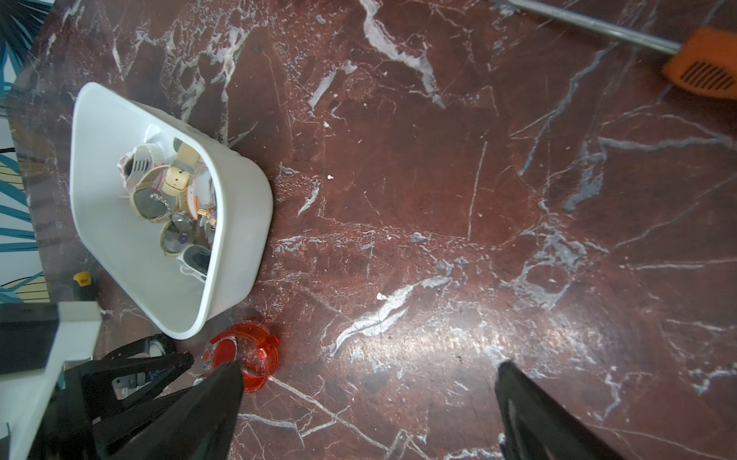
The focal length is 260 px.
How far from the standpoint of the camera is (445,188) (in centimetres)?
18.1

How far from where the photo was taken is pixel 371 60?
0.633ft

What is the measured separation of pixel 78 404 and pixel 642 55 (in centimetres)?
41.2

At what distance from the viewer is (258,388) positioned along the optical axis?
25.8 cm

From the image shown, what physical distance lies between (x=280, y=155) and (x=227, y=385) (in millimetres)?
191

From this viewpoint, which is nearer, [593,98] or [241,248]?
[593,98]

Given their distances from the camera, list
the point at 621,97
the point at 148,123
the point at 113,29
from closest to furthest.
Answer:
the point at 621,97
the point at 148,123
the point at 113,29

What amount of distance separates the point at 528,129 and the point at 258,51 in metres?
0.233

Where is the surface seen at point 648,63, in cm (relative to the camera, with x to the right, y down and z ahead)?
(14.1, -7.8, 13.4)

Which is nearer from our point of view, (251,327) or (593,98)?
(593,98)

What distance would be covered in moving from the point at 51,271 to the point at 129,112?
49.2cm

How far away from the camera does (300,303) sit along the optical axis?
9.76 inches

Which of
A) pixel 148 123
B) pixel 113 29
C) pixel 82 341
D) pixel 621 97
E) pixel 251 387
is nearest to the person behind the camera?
pixel 621 97

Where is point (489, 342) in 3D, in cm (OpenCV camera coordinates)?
(8.2, 7.1, 18.0)

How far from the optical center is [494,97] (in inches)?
6.42

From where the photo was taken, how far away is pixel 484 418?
187 mm

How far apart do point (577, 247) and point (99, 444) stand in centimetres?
32.9

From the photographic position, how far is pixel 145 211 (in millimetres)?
294

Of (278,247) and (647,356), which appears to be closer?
(647,356)

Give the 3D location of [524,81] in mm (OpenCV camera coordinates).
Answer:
(92, -82, 156)

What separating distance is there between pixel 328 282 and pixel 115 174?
0.302m

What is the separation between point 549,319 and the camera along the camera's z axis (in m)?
0.164

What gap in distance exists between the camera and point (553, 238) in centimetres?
15.9
